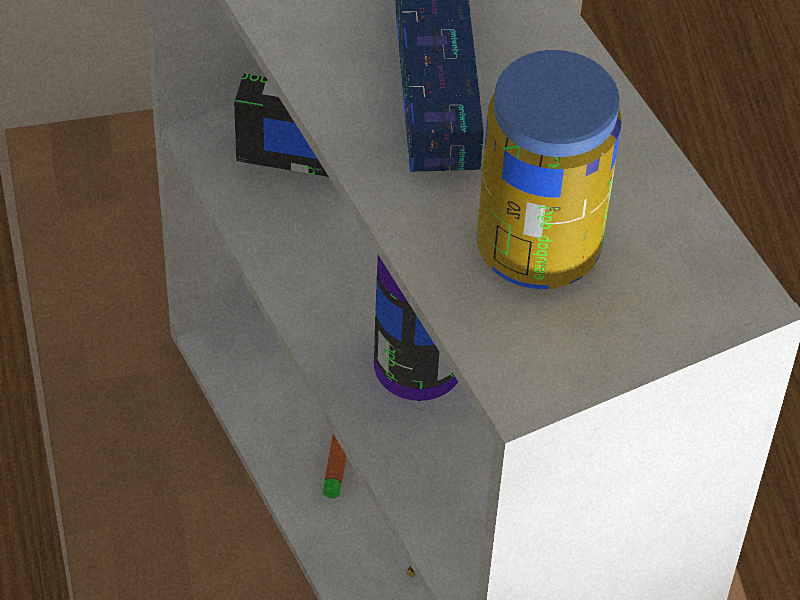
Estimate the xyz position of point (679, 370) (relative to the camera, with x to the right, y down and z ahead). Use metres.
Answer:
(0.162, 0.041, 1.398)

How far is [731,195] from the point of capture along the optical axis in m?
3.37

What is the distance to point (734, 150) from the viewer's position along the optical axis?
3.42 m

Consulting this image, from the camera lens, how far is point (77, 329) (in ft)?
6.86

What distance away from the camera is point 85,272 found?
6.981 ft

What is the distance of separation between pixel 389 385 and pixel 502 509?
300 millimetres

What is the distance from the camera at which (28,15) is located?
2.11 m

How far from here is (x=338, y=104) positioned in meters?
1.51

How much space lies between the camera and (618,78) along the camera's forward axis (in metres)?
1.53

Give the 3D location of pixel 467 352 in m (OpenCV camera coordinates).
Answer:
(0.039, 0.031, 1.402)

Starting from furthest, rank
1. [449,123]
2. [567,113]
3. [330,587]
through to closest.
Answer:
[330,587] → [449,123] → [567,113]

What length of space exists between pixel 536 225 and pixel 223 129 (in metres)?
0.53

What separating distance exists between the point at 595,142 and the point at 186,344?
80.5 centimetres

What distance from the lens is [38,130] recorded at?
222.3 centimetres

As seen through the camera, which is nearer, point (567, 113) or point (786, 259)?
point (567, 113)

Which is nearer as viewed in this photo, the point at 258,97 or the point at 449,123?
the point at 449,123

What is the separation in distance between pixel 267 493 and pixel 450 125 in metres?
0.61
